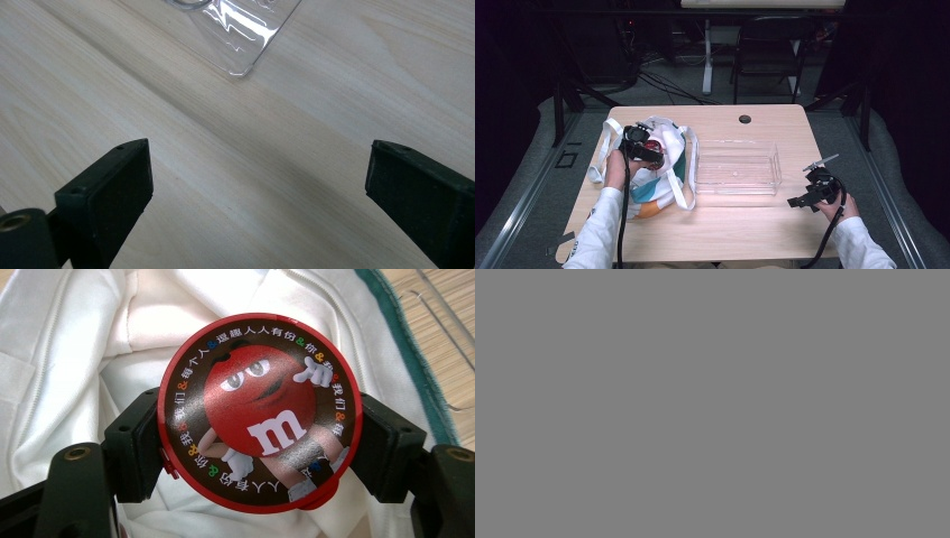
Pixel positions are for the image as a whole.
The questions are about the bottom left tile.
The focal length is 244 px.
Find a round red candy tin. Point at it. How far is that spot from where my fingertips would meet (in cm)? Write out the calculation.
Where the fingertips would meet: pixel (259, 407), depth ≈ 11.2 cm
Round red candy tin: pixel (259, 412), depth ≈ 8.3 cm
Ahead = object depth − fingertip depth = 8.3 − 11.2 = -2.9 cm
Right of the fingertips ≈ -0.2 cm
Down from the fingertips ≈ 0.1 cm
Straight-line distance = √(ahead² + right² + down²) = √((-2.9)² + (-0.2)² + 0.1²) = 2.9 cm
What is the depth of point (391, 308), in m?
0.123
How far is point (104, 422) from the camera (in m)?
0.188
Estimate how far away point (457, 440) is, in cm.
9.8
